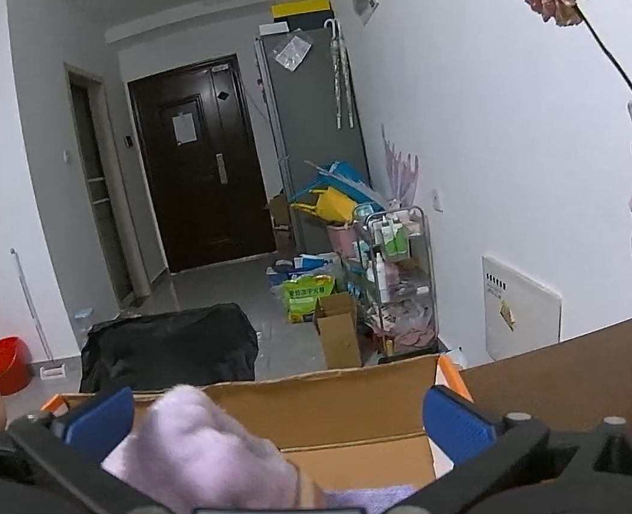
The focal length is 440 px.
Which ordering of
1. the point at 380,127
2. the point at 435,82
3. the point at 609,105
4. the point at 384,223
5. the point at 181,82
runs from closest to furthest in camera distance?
the point at 609,105 < the point at 435,82 < the point at 384,223 < the point at 380,127 < the point at 181,82

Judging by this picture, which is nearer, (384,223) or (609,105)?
(609,105)

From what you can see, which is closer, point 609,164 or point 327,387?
point 327,387

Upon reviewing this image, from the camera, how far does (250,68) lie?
4277 mm

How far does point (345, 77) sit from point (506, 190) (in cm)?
188.4

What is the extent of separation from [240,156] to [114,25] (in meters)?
1.953

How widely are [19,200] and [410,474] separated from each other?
8.789 feet

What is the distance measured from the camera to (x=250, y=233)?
15.334 ft

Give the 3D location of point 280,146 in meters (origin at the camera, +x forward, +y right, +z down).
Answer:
(2.745, -0.219, -0.697)

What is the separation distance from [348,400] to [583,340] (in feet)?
0.909

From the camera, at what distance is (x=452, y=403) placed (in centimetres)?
11.5

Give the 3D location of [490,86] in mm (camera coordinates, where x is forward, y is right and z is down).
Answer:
(1025, 455, -441)

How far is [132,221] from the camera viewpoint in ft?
12.368

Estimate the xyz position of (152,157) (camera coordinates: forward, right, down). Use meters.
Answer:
(4.369, -1.694, -1.058)

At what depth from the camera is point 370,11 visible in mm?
1849

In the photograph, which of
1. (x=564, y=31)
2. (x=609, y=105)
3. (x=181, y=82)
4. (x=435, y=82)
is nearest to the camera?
(x=609, y=105)

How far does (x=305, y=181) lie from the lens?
2.790 metres

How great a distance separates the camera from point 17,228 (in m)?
2.224

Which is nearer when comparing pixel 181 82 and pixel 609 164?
pixel 609 164

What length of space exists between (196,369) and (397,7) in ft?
4.805

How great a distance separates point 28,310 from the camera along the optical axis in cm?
233.7

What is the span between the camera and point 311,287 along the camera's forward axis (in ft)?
8.334

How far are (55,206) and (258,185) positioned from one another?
239.1cm
